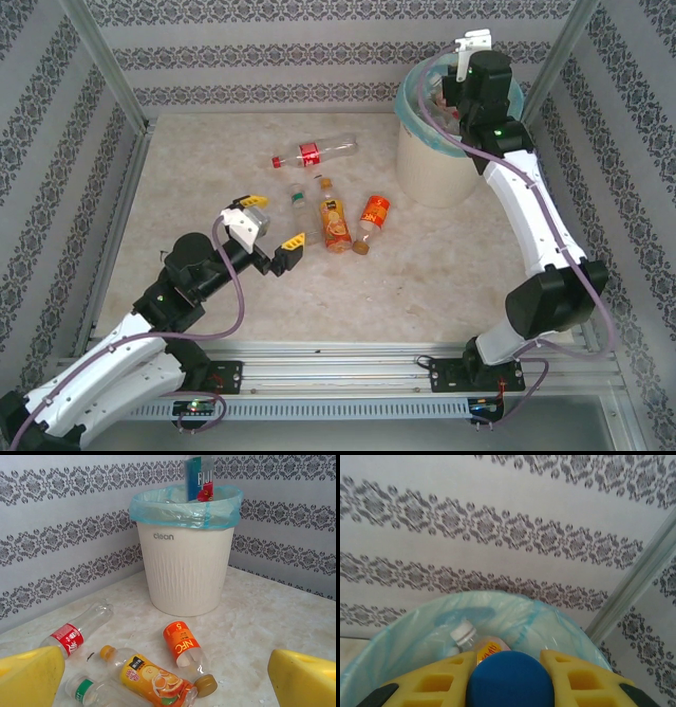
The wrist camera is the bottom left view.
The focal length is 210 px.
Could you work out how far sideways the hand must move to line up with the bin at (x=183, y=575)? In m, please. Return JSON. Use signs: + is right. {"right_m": 0.042}
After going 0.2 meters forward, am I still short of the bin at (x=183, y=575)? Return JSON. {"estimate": true}
